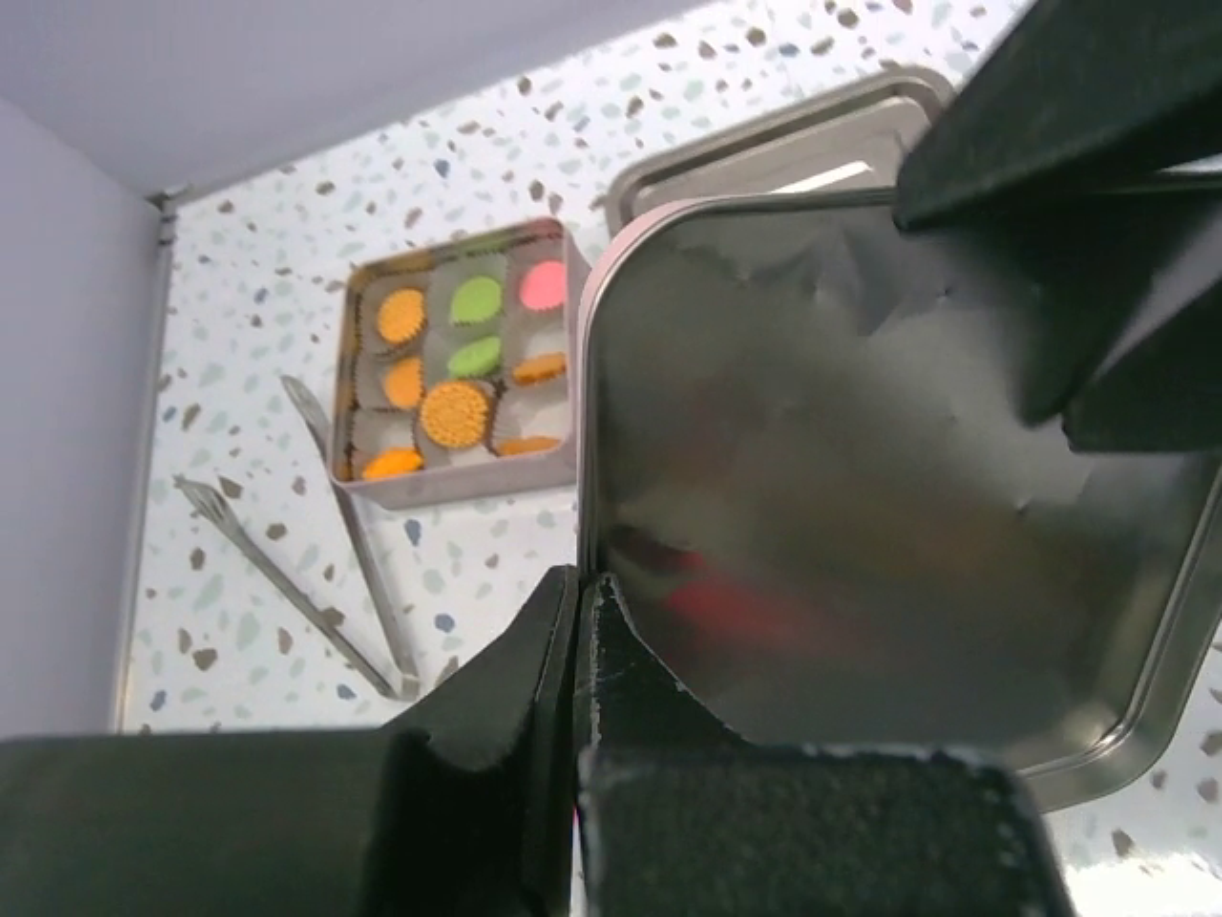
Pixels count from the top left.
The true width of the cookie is 2.0 inches.
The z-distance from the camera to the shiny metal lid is 5.9 inches.
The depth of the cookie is 20.6 inches.
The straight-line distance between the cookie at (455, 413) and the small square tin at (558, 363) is 3.2 inches.
